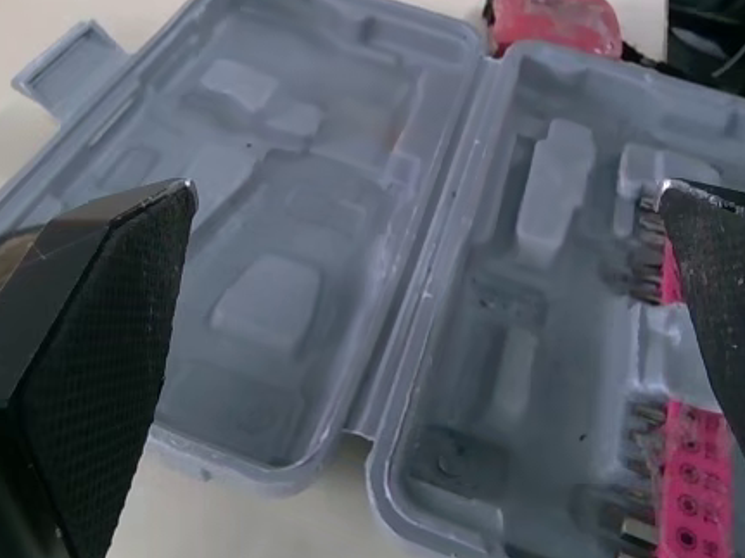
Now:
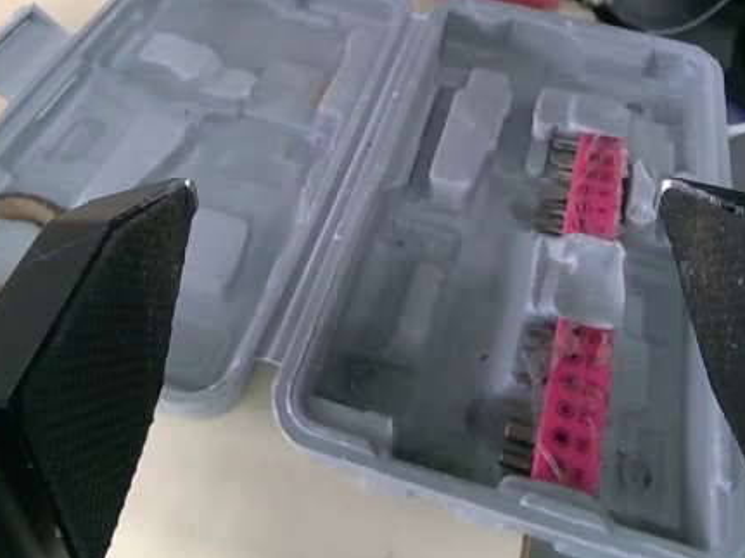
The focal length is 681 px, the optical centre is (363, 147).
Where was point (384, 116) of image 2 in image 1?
[466, 164]
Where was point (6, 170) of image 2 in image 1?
[56, 197]
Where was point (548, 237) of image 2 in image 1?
[647, 306]
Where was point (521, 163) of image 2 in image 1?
[607, 222]
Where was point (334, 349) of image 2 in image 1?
[425, 422]
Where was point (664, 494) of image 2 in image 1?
out of view
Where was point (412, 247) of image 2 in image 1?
[494, 308]
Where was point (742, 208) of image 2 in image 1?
on the gripper
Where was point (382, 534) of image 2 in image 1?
out of view
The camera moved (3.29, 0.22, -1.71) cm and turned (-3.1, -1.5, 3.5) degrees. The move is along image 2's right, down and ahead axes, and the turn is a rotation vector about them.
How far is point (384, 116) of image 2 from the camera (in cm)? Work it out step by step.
Match in image 1: (466, 164)
Lens distortion: small
With the camera's turn undone = (466, 164) rotated by (3.1, 1.5, -3.5) degrees = (484, 120)
Shift in x = 484 - 384 = 100 px
Pixels from centre = 484 - 363 = 121 px
Depth = (focal length * move right - pixels from centre * move ahead) / shift = (681 * 3.29 - 121 * (-1.71)) / 100 = (2240.49 - (-206.91)) / 100 = 2447.4 / 100 = 24.5 cm
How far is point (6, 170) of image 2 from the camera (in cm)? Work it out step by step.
Match in image 1: (56, 197)
Lens distortion: small
With the camera's turn undone = (56, 197) rotated by (3.1, 1.5, -3.5) degrees = (81, 178)
Shift in x = 81 - 6 = 75 px
Pixels from centre = 81 - 363 = -282 px
Depth = (focal length * move right - pixels from centre * move ahead) / shift = (681 * 3.29 - (-282) * (-1.71)) / 75 = (2240.49 - 482.22) / 75 = 1758.27 / 75 = 23.4 cm
